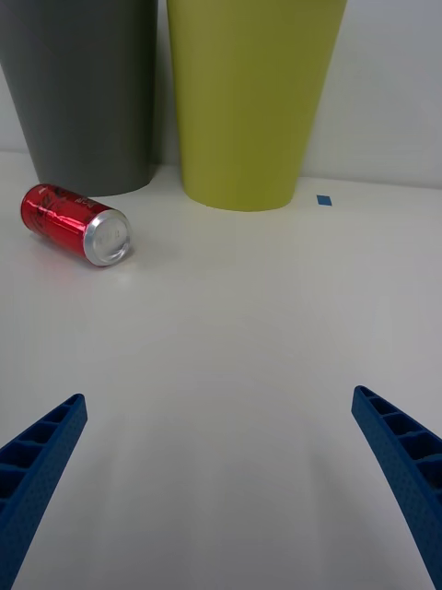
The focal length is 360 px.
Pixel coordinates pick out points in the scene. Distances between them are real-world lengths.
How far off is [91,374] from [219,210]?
0.945 feet

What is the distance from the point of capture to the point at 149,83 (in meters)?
0.440

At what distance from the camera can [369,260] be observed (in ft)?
1.226

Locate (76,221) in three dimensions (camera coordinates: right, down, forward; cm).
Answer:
(-12.2, -6.3, 30.6)

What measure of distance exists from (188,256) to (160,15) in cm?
35.3

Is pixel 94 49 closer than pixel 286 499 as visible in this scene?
No

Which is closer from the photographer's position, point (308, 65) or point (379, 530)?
point (379, 530)

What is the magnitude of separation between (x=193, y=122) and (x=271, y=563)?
1.343ft

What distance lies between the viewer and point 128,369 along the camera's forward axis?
0.234 m

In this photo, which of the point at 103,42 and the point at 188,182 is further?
the point at 188,182

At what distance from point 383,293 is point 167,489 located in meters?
0.249

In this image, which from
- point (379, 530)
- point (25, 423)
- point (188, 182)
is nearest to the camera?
point (379, 530)

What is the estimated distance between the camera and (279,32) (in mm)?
332

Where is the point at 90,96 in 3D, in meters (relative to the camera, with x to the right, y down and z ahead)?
(-0.142, -0.220, 0.394)

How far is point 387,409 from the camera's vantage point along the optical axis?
0.443 ft

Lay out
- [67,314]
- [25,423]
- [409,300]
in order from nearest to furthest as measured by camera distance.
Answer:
1. [25,423]
2. [67,314]
3. [409,300]

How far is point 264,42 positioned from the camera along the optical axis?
0.336 metres

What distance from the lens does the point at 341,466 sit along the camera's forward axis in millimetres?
188

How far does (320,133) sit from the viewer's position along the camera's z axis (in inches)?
21.71

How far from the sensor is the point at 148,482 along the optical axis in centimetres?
17.5

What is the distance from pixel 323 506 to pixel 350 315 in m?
0.160

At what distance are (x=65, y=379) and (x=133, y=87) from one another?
1.151 ft

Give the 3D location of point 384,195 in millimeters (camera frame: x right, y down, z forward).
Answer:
(249, -151, 544)
